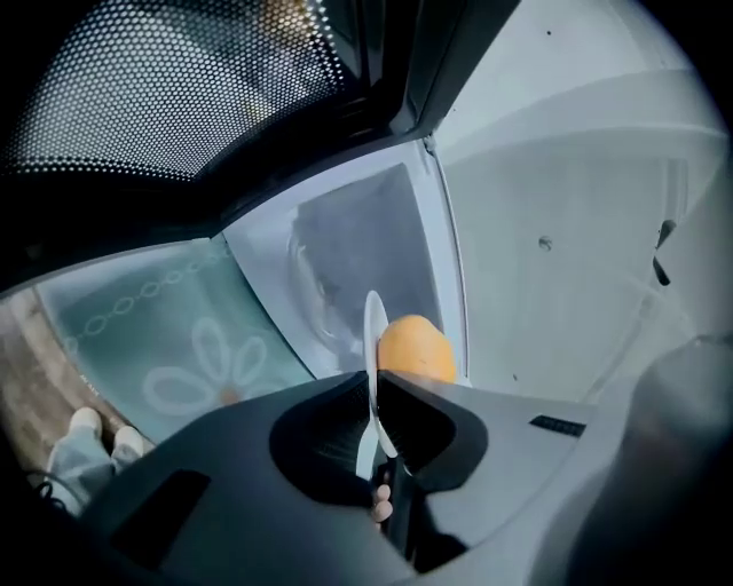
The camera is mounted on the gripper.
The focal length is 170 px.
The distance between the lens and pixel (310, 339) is 23 cm.
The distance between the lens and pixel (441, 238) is 16 cm.
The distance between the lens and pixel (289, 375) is 22 cm.
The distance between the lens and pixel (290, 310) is 21 cm.
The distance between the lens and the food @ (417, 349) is 11 cm.
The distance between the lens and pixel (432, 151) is 13 cm.
